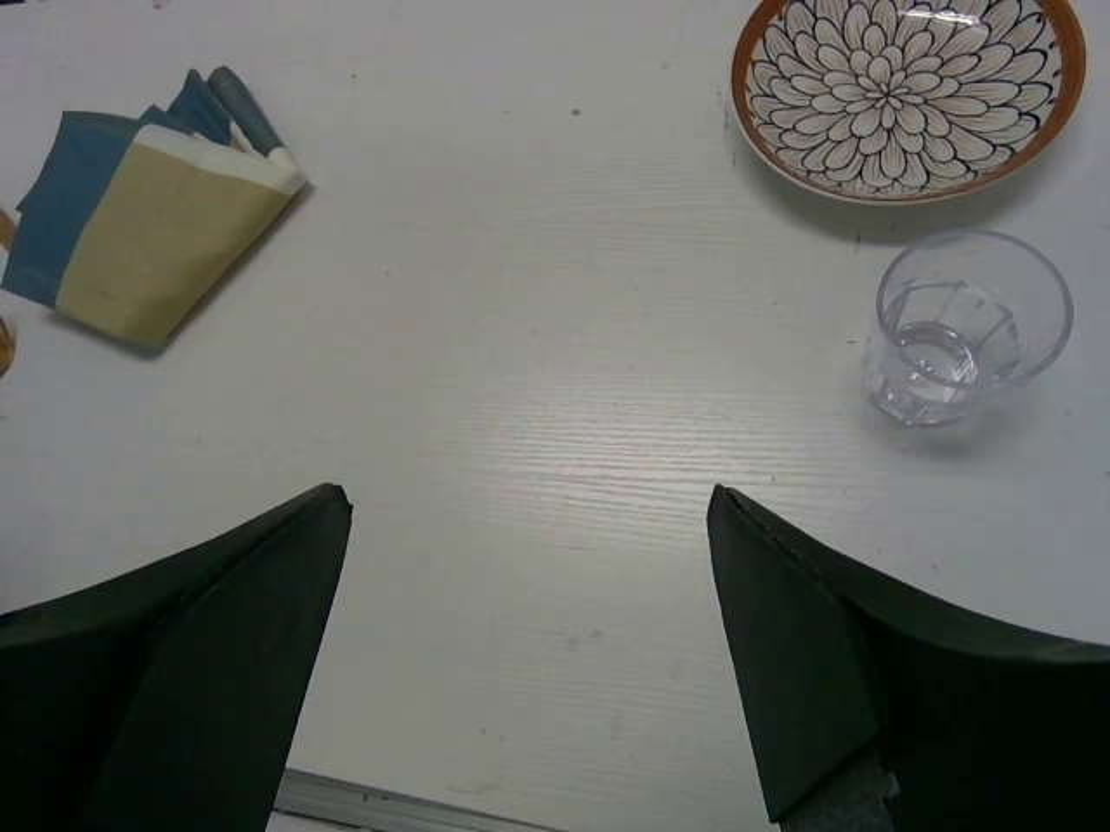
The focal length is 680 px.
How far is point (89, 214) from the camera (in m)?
0.526
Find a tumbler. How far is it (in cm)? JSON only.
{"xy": [963, 319], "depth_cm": 39.4}
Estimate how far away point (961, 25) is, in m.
0.451
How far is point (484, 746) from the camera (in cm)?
39.8
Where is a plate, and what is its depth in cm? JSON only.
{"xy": [904, 87], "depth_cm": 45.0}
